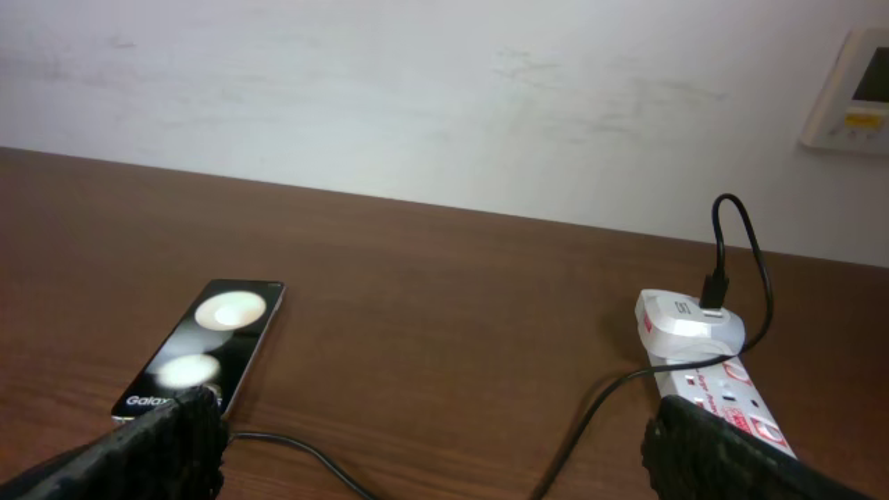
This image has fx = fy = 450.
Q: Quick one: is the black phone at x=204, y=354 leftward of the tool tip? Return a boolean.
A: true
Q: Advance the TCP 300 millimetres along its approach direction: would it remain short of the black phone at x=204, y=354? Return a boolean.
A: false
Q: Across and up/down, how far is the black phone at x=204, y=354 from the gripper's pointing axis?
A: left 176 millimetres and down 139 millimetres
